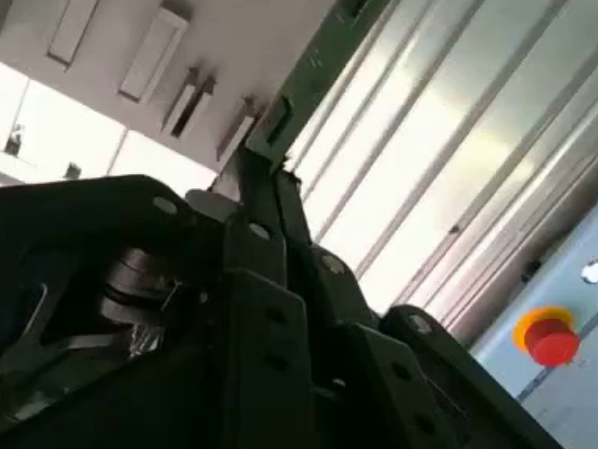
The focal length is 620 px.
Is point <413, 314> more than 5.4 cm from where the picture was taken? Yes.
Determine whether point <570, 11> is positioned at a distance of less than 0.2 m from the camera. No.
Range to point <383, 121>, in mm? It's 379 mm away.
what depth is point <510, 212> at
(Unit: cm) Point <510, 212> sits about 42.0 cm away.
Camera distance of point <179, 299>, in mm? Maybe 112 mm.
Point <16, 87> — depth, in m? Around 0.345 m.
